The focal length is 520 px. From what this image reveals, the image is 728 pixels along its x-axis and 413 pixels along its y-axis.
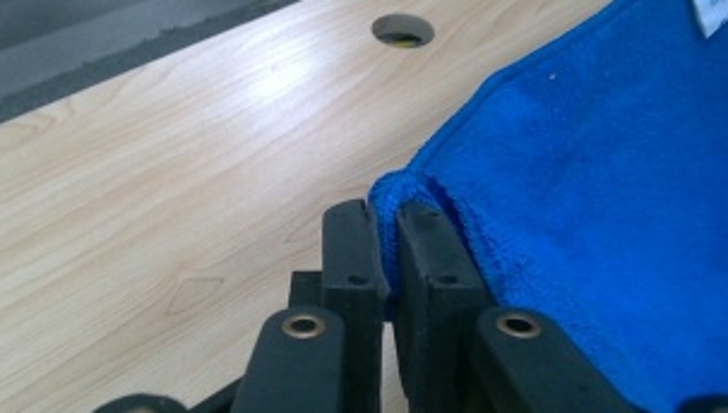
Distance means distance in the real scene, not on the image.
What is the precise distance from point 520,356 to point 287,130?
28.1 cm

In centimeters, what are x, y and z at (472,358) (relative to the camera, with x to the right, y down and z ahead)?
(1.5, 2.2, 7.4)

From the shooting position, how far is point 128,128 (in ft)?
1.05

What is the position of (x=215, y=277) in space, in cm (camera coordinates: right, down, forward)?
(-7.5, 3.6, 25.6)

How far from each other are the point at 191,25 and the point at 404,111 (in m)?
1.28

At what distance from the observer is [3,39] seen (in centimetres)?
133.3

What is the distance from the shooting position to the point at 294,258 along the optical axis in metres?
0.27

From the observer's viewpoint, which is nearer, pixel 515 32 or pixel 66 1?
pixel 515 32

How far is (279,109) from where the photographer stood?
1.122ft

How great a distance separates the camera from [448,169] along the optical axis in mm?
158

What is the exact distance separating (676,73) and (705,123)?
30mm

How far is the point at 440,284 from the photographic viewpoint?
79 mm

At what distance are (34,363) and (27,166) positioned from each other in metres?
0.13

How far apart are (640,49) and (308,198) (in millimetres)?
172

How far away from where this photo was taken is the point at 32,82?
1.23 meters

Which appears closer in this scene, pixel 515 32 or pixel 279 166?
pixel 279 166

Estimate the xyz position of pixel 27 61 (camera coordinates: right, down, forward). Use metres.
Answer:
(-0.866, -0.375, 1.282)

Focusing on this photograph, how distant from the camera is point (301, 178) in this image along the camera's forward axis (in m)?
0.30

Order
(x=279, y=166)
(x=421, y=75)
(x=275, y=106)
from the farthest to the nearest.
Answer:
(x=421, y=75) → (x=275, y=106) → (x=279, y=166)

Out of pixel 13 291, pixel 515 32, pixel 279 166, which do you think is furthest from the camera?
pixel 515 32

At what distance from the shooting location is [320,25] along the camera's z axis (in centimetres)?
41.0

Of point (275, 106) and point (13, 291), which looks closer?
point (13, 291)

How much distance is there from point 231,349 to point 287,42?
0.814 ft
